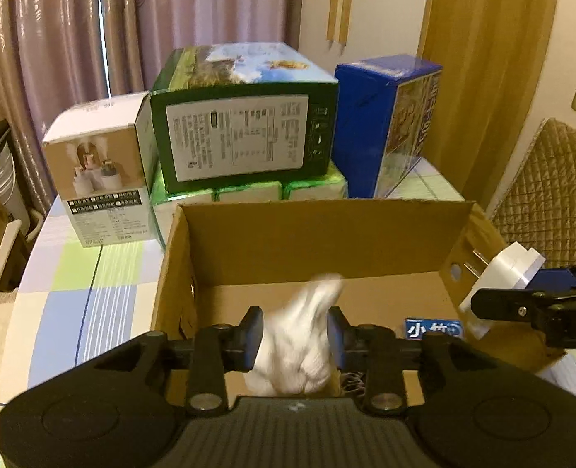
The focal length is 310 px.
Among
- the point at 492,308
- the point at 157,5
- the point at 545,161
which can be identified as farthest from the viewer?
the point at 157,5

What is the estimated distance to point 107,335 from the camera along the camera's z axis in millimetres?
313

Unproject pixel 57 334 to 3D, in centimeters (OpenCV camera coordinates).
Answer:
(-29.6, 12.7, 29.9)

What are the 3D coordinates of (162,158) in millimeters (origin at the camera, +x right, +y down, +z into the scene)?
(-141, -85, 320)

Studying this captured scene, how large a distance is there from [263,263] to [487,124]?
0.764 m

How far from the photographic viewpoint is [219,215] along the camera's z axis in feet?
0.974

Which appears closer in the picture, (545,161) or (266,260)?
(266,260)

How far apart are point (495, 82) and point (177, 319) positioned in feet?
2.868

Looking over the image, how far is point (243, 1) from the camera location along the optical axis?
1.021 meters

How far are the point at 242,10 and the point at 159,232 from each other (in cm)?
115.0

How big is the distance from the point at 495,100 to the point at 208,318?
863 mm

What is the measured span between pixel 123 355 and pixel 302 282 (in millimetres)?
317

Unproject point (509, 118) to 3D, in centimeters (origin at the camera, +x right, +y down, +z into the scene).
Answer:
(67.2, -35.6, 71.3)

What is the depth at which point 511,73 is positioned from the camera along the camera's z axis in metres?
0.595

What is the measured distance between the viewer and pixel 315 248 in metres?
0.347

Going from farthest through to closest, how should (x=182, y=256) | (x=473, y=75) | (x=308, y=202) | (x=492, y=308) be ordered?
(x=473, y=75)
(x=308, y=202)
(x=182, y=256)
(x=492, y=308)

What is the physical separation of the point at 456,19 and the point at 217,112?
22.69 inches

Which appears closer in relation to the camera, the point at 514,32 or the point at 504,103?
the point at 514,32

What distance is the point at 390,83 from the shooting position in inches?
13.47

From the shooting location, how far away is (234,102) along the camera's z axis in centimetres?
29.8

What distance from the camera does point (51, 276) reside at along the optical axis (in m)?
0.359

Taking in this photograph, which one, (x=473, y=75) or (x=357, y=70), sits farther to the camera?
(x=473, y=75)

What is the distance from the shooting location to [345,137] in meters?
0.428
